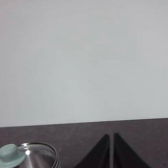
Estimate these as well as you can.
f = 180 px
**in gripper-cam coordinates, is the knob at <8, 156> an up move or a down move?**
That's a move down.

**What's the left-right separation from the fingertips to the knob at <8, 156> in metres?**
From here, 0.175 m to the left.

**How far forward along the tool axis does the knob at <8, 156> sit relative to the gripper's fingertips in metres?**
0.156 m in the pointing direction.

